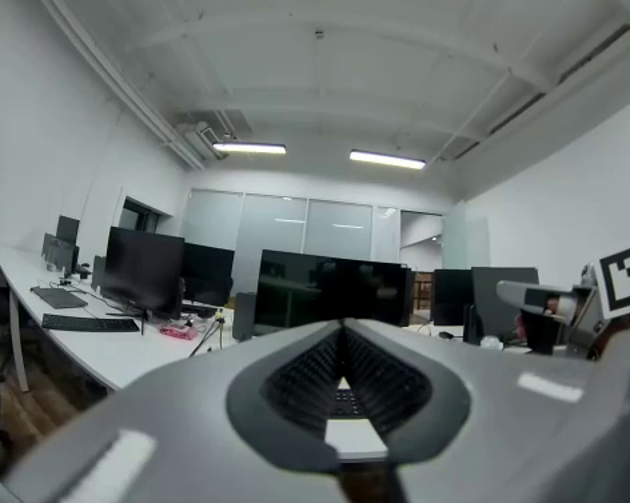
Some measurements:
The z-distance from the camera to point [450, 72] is 1.54 meters.
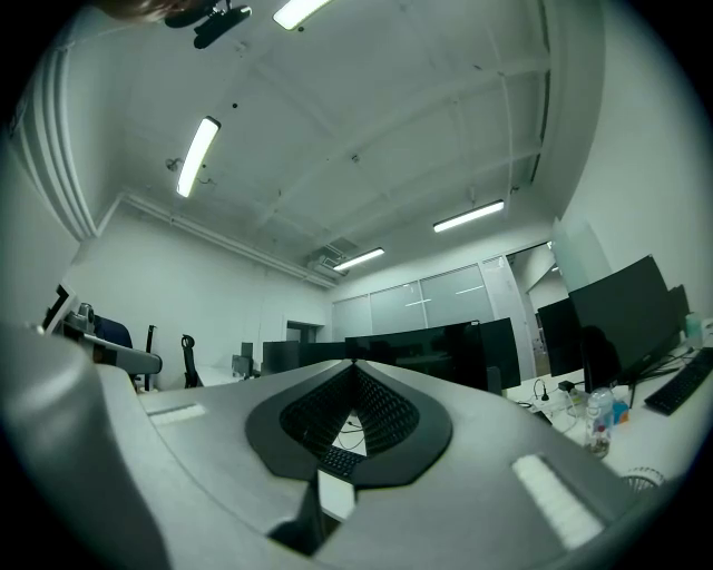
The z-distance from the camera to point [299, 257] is 4.10 meters.
